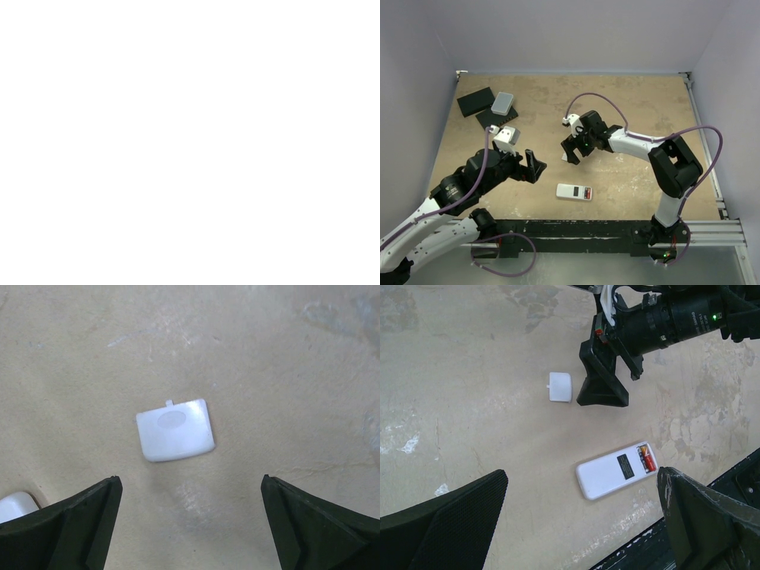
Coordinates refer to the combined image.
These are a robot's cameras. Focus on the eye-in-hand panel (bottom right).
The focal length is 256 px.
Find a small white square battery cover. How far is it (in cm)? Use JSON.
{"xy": [560, 386], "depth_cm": 40.3}
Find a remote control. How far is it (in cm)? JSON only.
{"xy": [616, 470], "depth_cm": 38.2}
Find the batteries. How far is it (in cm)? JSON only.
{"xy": [646, 457], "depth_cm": 41.2}
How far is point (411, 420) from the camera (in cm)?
32.0
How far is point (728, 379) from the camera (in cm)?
55.2
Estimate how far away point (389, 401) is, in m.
0.32
